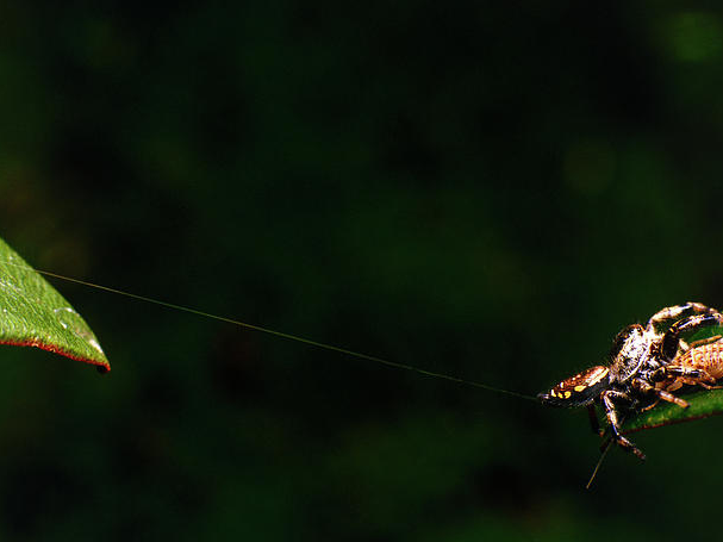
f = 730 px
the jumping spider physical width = 6 mm
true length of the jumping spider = 12 mm
